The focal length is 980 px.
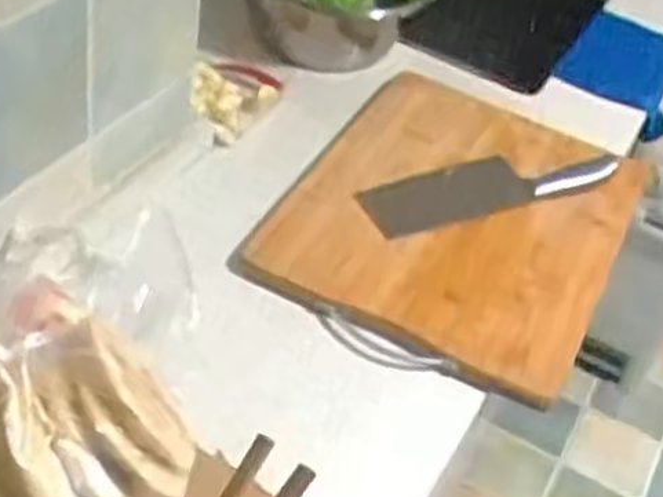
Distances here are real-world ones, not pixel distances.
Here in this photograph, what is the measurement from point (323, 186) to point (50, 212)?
26.9 centimetres

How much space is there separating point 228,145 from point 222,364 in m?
0.287

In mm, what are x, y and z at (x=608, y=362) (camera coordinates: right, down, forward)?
(524, 216, 1881)

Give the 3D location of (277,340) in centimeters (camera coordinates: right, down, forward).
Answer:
(-4.5, 7.7, 82.8)

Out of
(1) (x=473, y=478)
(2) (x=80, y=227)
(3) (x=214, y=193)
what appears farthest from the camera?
(1) (x=473, y=478)

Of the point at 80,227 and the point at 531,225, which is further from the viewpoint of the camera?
the point at 531,225

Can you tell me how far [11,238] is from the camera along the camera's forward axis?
790 millimetres

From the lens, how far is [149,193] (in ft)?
2.990

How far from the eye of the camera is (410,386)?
0.818m

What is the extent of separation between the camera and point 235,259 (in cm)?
88.1

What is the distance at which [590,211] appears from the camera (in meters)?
1.010

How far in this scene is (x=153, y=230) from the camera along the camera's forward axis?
0.809m

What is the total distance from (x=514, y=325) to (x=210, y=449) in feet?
1.014

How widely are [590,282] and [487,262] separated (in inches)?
3.98

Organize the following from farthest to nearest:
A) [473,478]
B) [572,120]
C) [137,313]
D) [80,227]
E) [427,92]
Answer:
[473,478]
[572,120]
[427,92]
[80,227]
[137,313]

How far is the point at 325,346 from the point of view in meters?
0.829

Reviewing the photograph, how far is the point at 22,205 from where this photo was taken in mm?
790

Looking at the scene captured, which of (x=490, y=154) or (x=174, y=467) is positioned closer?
(x=174, y=467)

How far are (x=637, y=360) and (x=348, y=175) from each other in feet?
3.617

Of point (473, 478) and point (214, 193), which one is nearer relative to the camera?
point (214, 193)

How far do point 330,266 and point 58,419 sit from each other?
1.129ft

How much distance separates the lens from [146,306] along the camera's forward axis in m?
0.762

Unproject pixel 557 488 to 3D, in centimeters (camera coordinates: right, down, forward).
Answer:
(40.0, 42.3, 176.5)
